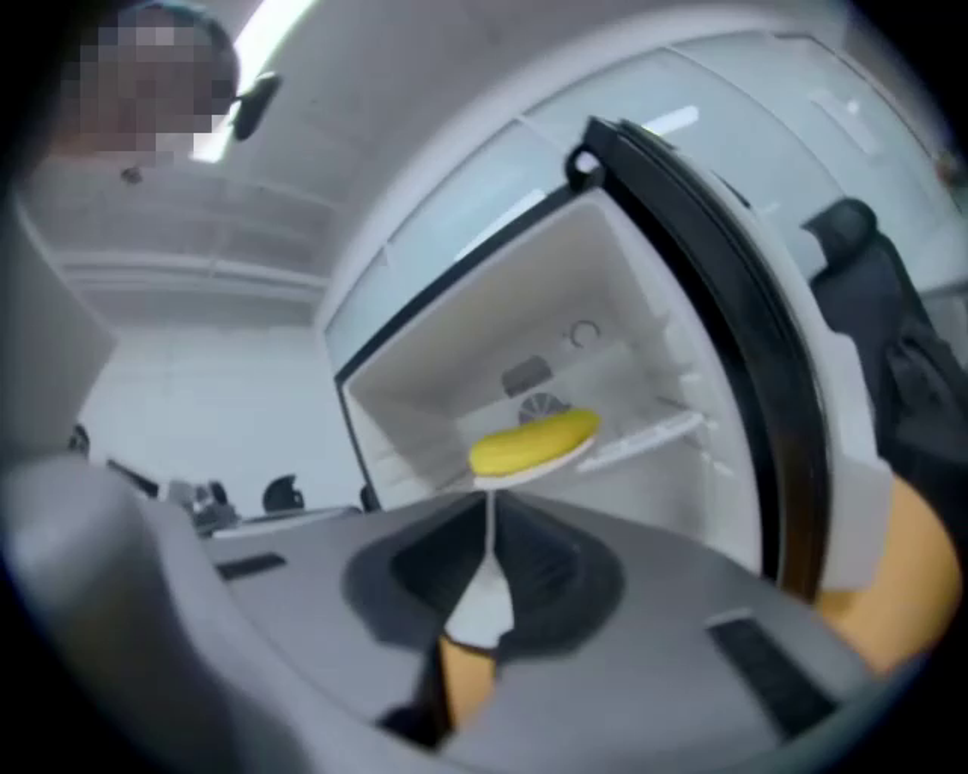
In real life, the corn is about 14.6 cm long.
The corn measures 4.5 cm across.
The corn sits 22.8 cm from the camera.
